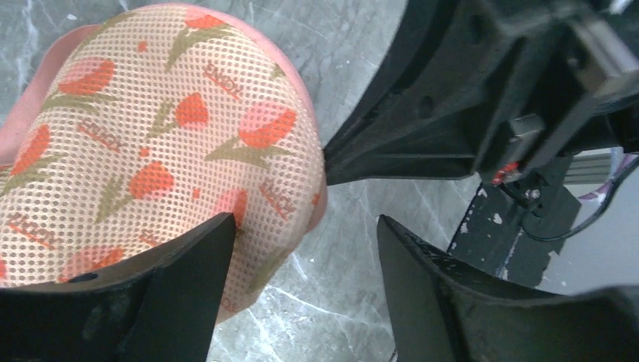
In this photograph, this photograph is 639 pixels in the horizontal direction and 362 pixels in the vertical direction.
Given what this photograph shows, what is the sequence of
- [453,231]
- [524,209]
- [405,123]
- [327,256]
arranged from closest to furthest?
[405,123] → [327,256] → [453,231] → [524,209]

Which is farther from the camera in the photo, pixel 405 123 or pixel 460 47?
pixel 405 123

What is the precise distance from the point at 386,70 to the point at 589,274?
0.377 meters

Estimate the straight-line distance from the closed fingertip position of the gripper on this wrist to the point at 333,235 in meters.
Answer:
0.124

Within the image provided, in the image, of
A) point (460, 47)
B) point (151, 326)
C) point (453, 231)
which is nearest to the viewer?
point (151, 326)

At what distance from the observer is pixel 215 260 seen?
119 millimetres

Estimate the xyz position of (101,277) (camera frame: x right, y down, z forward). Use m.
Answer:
(-0.051, 0.022, 0.075)

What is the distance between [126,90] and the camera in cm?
16.6

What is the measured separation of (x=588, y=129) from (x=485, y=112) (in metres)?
0.262

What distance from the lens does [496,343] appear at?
0.178ft

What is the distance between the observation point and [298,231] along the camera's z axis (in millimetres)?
141

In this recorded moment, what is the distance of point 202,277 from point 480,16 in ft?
0.367

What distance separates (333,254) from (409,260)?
0.177m

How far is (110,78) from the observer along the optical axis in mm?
166

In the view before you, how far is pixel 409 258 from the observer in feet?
0.314

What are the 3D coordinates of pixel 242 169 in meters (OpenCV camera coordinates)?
(-0.036, -0.006, 0.152)

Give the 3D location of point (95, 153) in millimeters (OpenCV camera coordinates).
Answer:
(-112, -15, 162)

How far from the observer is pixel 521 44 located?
3.29 inches

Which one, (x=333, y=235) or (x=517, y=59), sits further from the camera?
(x=333, y=235)

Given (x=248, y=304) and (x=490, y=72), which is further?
(x=248, y=304)

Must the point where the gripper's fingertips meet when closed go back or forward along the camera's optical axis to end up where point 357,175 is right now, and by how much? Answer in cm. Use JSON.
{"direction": "forward", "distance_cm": 2.2}

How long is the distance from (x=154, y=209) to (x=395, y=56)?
0.139m

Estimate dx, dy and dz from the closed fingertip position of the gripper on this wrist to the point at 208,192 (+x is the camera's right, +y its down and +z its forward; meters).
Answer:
(-0.049, -0.013, 0.013)

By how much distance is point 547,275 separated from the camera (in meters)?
0.336

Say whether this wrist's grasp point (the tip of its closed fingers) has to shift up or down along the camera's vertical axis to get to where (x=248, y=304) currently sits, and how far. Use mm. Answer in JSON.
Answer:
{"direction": "down", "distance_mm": 38}

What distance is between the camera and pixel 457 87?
10.2cm

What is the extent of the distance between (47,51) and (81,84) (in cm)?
7.6
